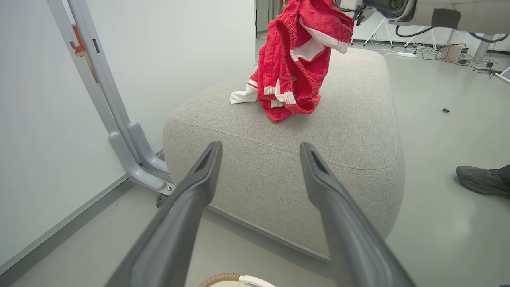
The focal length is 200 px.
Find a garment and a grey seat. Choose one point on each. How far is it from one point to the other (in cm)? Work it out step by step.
Garment: pixel (310, 30), depth: about 29.9 cm
Grey seat: pixel (349, 128), depth: about 36.9 cm
Offset in the image plane: about 17.4 cm
Depth offset = 36.9 - 29.9 = 7.0 cm
Distance = sqrt(offset in the image plane^2 + depth offset^2) = sqrt(17.4^2 + 7.0^2) = 18.8 cm
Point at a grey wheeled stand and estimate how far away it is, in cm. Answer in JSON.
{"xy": [153, 267], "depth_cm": 5.1}
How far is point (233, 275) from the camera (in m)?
0.340
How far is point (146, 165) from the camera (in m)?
0.706
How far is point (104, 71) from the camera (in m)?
0.547
